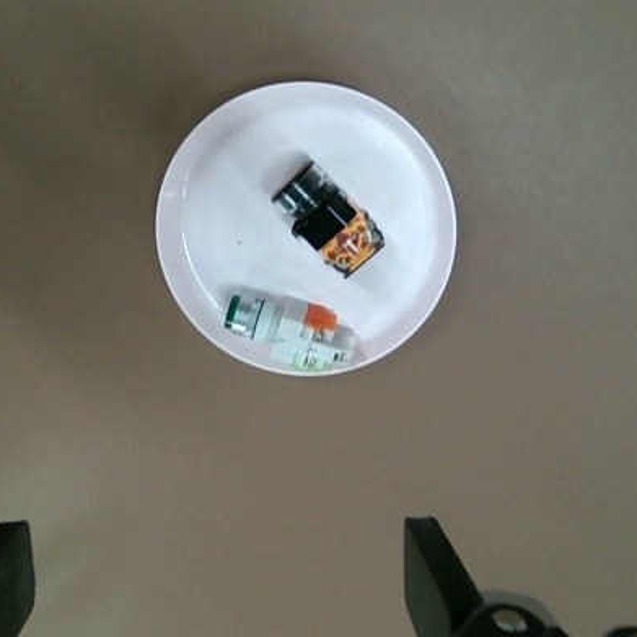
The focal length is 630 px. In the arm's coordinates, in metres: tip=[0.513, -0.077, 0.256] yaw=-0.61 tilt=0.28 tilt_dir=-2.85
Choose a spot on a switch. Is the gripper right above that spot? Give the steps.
Switch: at (329, 217)
Where the gripper would land: (309, 260)
Error right in the picture ≈ 0.014 m
Error up in the picture ≈ 0.036 m
Picture right, in the arm's axes = (cos(yaw), sin(yaw)) = (cos(-0.61), sin(-0.61)) = (0.820, -0.573)
Picture up, in the arm's axes = (-sin(yaw), cos(yaw)) = (0.573, 0.820)
Move = error right × picture right + error up × picture up = 0.014 × (0.820, -0.573) + 0.036 × (0.573, 0.820) = (0.032, 0.021) m
Target = tip + move = (0.513, -0.077) + (0.032, 0.021) = (0.545, -0.056) m
Length of the move = √(0.032² + 0.021²) = 0.038 m
Lined up (within 0.02 m)? 0.038 ≥ 0.02, so no
